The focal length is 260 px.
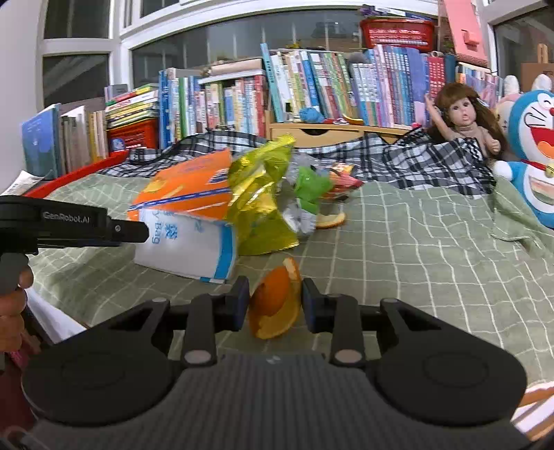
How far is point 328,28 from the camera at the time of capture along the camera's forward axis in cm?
72.6

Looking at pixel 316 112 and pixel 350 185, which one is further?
pixel 316 112

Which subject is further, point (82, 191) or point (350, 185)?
point (82, 191)

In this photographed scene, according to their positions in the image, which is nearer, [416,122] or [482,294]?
[482,294]

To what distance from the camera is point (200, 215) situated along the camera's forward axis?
0.748 ft

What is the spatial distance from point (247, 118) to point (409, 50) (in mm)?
499

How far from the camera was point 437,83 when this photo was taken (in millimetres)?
506

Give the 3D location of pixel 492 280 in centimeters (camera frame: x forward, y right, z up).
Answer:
(17.8, 21.2, -5.7)

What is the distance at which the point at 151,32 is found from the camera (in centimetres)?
78.0

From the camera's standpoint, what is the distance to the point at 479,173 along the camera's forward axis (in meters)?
0.396

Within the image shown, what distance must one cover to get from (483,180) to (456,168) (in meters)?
0.073

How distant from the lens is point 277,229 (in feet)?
0.795

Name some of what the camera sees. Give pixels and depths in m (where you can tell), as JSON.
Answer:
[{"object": "plaid blanket", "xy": [398, 163], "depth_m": 0.551}, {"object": "green wrapper", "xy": [308, 189], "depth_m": 0.259}, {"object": "blue plush toy", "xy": [533, 152]}, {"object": "doll", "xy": [464, 118], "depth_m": 0.407}, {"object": "white bag", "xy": [187, 242], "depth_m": 0.227}, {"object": "orange peel", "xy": [274, 308]}]

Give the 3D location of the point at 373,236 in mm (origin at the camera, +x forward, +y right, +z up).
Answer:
(272, 110, -16)

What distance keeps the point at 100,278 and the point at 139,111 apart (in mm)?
690

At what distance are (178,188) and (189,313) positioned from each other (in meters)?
0.204

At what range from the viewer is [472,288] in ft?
0.583

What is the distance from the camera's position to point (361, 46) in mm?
726
